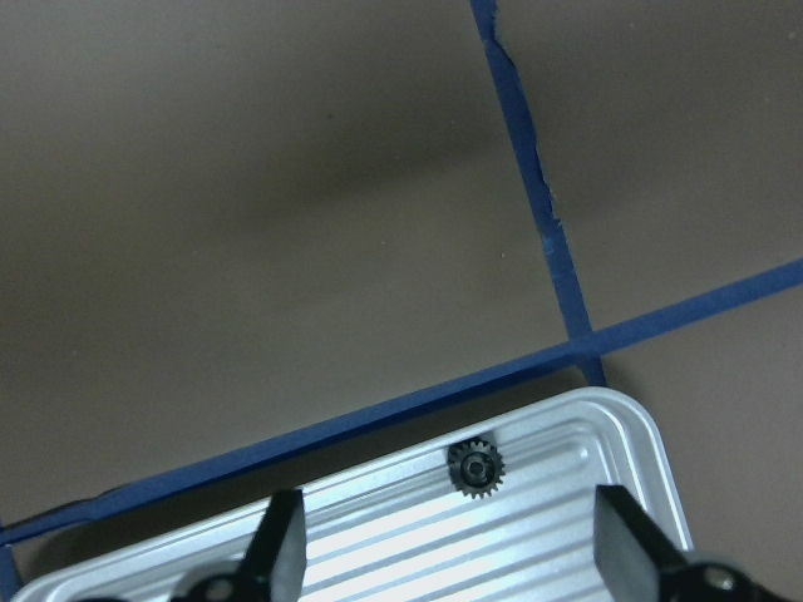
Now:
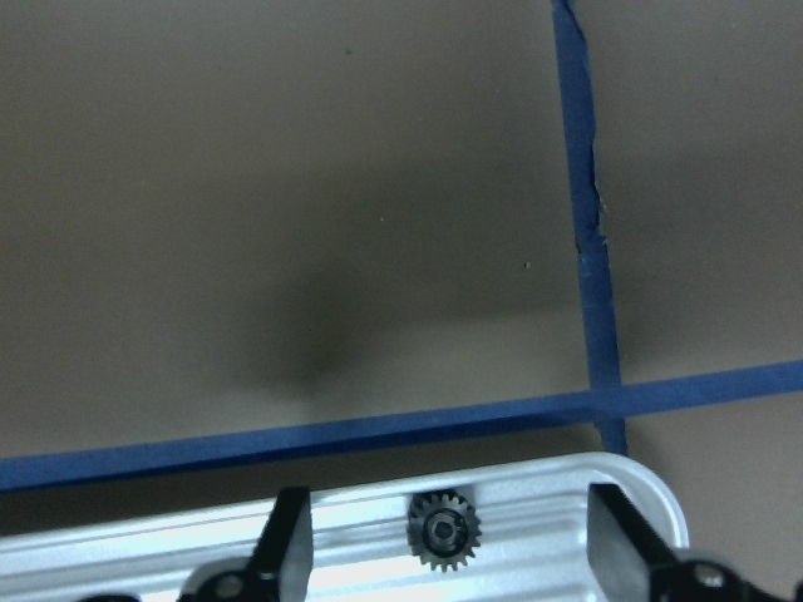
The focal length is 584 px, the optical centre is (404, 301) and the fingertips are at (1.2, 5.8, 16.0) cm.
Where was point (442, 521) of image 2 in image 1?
[474, 461]
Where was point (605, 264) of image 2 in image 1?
[563, 240]
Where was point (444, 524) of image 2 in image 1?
[476, 464]
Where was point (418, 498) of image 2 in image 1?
[452, 448]
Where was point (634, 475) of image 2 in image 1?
[614, 400]
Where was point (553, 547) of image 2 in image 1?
[562, 465]
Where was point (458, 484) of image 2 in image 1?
[480, 432]
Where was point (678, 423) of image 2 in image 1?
[642, 353]
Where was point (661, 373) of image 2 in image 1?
[622, 316]
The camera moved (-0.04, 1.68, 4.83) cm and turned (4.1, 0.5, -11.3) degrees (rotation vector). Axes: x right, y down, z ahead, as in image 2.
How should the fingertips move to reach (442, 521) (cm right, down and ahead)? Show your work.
Match in image 1: (474, 461)
Lens distortion: small
Without the rotation = (474, 461) rotated by (-4.1, -0.5, 11.3) degrees = (433, 517)
Shift in x = 433 − 442 = -9 px, too small to triangulate
Depth ≈ 16.7 cm
Right of the camera = (x − centre x) × depth / focal length = (442 − 404) × 16.7 / 584 = 1.1 cm
Down from the camera = (y − centre y) × depth / focal length = (521 − 301) × 16.7 / 584 = 6.3 cm
Offset = (right, down, depth) − fingertips = (1.1, 6.3, 16.7) − (1.2, 5.8, 16.0) = (-0.1, 0.5, 0.7) cm
If I closed now, would that point be between the fingertips? maybe
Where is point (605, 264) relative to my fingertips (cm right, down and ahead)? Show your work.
Match in image 1: (563, 240)
Lens distortion: small
Without the rotation = (563, 240) rotated by (-4.1, -0.5, 11.3) degrees = (562, 313)
Shift in y = 313 − 264 = 49 px
Pixels from centre = 313 − 301 = 12 px
Depth = (focal length × move down − pixels from centre × move ahead) / shift = (584 × 1.68 − 12 × 4.83) / 49 = (981.12 − 57.96) / 49 = 923.16 / 49 = 18.8 cm
Right of the camera = (x − centre x) × depth / focal length = (605 − 404) × 18.8 / 584 = 6.5 cm
Down from the camera = (y − centre y) × depth / focal length = (264 − 301) × 18.8 / 584 = -1.2 cm
Offset = (right, down, depth) − fingertips = (6.5, -1.2, 18.8) − (1.2, 5.8, 16.0) = (5.3, -7.0, 2.8) cm
If I closed now, would that point be between the fingertips? no
